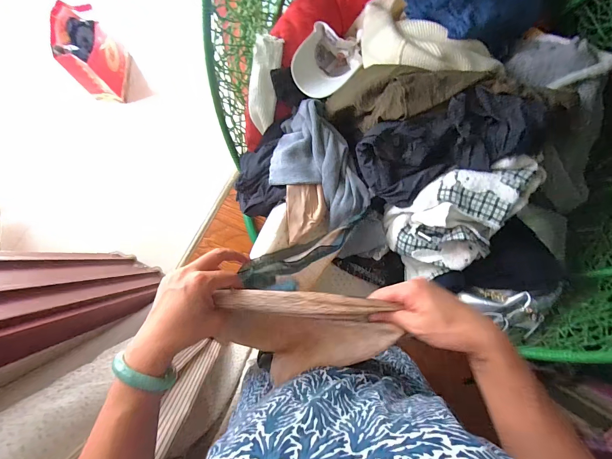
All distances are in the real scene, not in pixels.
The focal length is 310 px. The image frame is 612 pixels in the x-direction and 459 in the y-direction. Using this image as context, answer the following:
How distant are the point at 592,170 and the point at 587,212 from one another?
0.120 m

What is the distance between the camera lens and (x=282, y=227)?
784 mm

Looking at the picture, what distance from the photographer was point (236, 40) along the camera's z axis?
75.1 cm

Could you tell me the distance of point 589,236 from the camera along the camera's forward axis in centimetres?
81.8

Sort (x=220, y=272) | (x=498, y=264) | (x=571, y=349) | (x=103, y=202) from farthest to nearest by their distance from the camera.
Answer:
(x=103, y=202) > (x=498, y=264) > (x=571, y=349) > (x=220, y=272)

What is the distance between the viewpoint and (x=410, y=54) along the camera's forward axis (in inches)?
27.02

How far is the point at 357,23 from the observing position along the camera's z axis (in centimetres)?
85.1

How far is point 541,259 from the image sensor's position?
0.733m

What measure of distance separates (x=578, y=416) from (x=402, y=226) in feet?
3.779

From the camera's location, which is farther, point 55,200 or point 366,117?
point 55,200

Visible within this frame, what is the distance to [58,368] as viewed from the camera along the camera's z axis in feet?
2.202

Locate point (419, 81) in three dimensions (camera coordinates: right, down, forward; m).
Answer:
(0.251, -0.329, 0.678)

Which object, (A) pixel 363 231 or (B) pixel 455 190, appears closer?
(B) pixel 455 190

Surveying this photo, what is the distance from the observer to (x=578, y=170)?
778mm

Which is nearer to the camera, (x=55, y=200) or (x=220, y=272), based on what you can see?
(x=220, y=272)

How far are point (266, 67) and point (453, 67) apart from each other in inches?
18.35

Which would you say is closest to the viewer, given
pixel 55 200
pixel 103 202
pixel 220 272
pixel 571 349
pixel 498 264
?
pixel 220 272

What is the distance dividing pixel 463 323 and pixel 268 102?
76.2cm

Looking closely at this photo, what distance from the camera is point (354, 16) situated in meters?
0.823

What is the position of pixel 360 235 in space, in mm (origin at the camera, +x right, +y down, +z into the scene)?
(142, 15, 788)

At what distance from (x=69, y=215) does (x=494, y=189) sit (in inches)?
68.45

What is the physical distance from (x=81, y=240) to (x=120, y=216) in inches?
8.92

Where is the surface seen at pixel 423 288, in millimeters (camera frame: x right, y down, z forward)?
(128, 65, 333)
